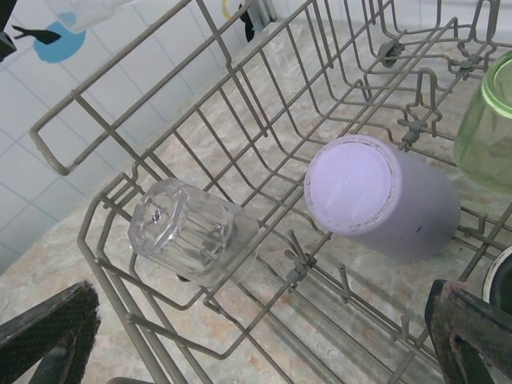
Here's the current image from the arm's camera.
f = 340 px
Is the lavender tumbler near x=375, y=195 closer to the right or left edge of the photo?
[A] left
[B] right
[B]
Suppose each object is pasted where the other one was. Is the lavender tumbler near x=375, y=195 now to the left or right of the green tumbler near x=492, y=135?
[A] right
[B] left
[A]
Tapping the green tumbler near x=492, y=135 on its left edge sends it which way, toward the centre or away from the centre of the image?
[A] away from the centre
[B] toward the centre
[A]
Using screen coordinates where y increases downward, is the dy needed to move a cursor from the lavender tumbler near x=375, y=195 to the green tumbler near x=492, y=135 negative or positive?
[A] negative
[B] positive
[A]
